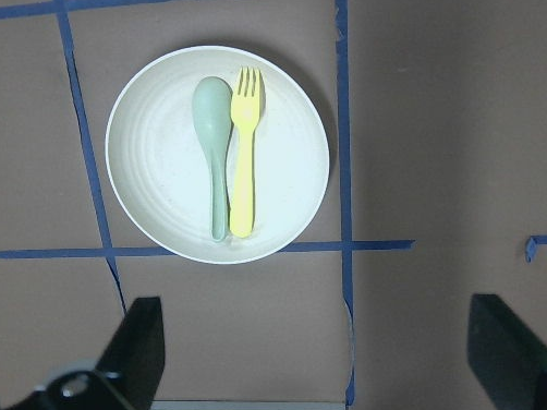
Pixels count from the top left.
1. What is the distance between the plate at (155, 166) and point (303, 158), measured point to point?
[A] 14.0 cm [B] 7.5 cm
A
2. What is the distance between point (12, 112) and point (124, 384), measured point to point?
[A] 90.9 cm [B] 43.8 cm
B
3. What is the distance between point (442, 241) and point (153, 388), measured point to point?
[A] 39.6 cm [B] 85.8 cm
A
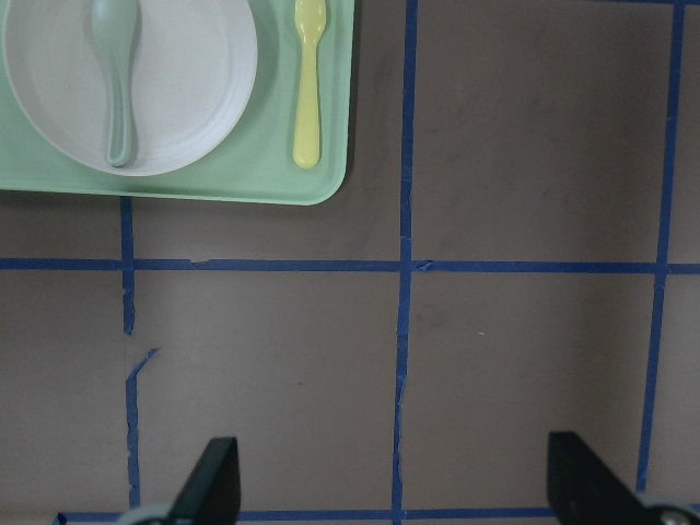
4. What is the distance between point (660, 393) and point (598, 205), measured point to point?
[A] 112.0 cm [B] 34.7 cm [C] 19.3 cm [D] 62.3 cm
C
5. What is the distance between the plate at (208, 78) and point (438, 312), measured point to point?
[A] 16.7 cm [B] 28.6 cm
B
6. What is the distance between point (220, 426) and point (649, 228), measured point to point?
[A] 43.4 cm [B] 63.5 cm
A
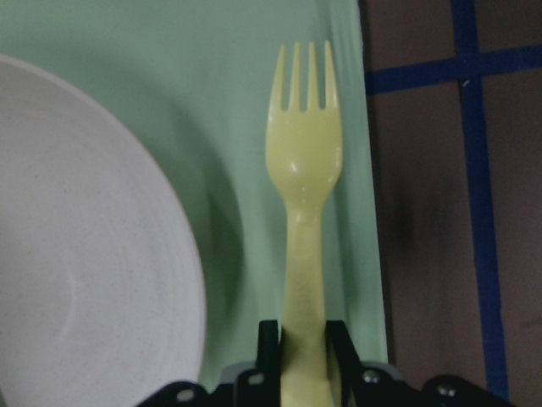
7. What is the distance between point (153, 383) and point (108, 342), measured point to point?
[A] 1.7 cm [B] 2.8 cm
B
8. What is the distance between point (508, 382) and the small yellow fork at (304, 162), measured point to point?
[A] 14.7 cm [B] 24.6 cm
A
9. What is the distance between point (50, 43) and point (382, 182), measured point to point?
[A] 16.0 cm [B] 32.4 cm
A
